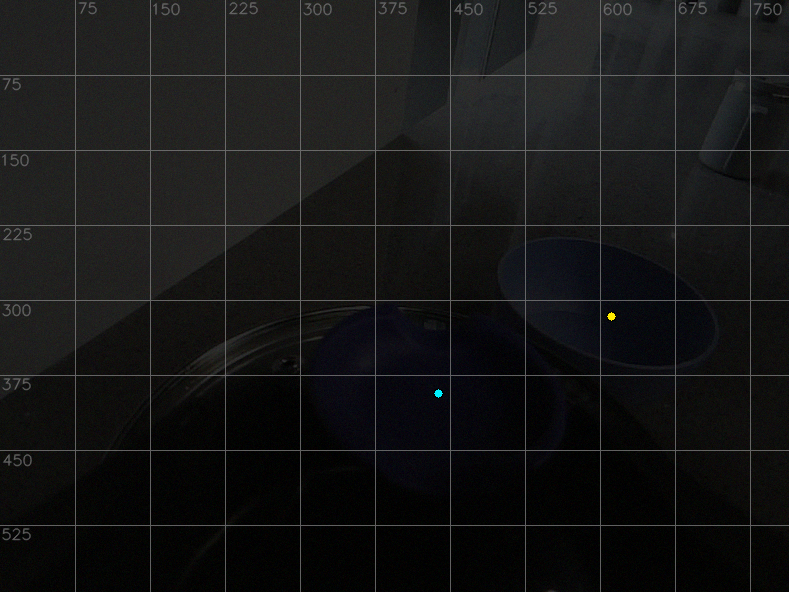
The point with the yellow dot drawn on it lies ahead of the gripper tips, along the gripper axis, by thirty-five centimetres.
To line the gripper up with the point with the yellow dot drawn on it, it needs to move eighteen centimetres to the right.
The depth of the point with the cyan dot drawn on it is fifteen centimetres.
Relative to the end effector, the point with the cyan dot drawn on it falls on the right.
